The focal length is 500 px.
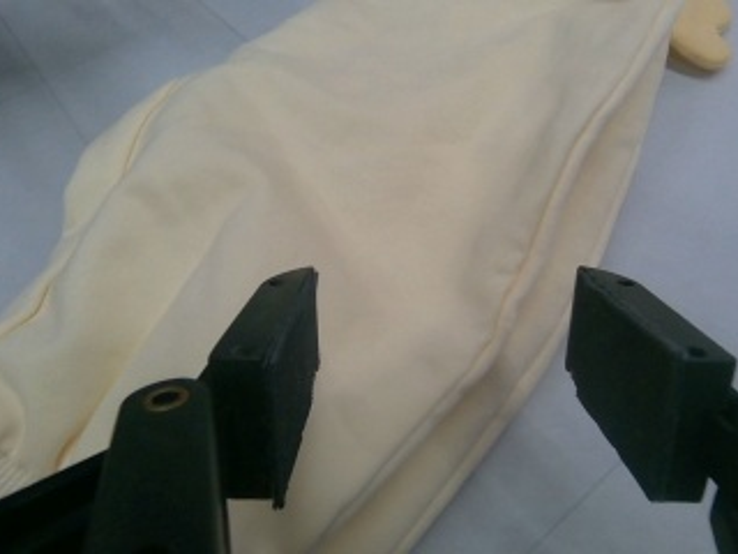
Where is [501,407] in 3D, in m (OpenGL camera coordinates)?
(0.038, -0.037, -0.141)

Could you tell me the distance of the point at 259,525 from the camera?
94 mm

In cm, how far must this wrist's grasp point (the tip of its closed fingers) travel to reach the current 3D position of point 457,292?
2.1

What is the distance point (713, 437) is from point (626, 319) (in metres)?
0.02

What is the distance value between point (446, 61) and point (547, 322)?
110 millimetres

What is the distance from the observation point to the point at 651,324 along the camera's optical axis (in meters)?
0.07

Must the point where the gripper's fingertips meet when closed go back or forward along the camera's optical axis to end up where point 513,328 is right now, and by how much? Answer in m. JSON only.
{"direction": "forward", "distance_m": 0.024}

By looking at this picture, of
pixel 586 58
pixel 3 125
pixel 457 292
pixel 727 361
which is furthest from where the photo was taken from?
pixel 3 125

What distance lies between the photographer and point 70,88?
0.860ft

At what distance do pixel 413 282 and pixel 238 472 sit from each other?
7.3cm

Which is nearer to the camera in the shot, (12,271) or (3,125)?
(12,271)

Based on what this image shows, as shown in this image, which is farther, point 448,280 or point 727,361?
point 448,280

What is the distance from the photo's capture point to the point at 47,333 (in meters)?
0.12

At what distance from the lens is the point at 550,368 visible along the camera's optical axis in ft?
0.48

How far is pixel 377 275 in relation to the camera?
0.14 meters

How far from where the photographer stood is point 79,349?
0.401 ft

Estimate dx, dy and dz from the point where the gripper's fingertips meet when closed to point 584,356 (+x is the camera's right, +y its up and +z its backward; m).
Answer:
(0.024, -0.008, 0.022)

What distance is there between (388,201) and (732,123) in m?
0.14

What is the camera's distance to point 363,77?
0.19 meters

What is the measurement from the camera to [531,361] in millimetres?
145

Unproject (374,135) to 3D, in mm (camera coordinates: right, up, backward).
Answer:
(2, 49, -172)

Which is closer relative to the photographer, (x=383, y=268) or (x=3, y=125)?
(x=383, y=268)

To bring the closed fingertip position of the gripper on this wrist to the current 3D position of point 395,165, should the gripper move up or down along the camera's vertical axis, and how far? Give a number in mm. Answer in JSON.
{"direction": "up", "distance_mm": 43}

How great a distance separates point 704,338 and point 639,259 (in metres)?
0.10

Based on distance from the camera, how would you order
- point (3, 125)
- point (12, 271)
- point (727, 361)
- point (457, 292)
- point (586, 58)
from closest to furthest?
1. point (727, 361)
2. point (457, 292)
3. point (586, 58)
4. point (12, 271)
5. point (3, 125)

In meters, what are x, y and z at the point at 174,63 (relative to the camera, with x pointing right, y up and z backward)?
(-0.099, 0.109, -0.261)

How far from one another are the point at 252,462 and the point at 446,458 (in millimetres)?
75
